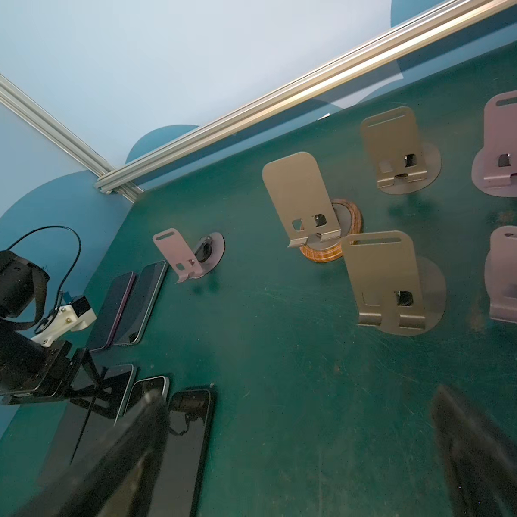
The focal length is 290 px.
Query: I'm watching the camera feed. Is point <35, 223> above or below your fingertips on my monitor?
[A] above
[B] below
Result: A
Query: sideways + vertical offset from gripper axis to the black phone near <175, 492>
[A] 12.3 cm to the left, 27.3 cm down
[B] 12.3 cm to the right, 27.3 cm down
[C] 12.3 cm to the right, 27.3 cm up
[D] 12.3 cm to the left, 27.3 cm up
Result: A
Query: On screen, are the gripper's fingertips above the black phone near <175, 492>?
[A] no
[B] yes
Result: B
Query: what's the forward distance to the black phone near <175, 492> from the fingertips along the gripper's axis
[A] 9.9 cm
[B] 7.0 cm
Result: A
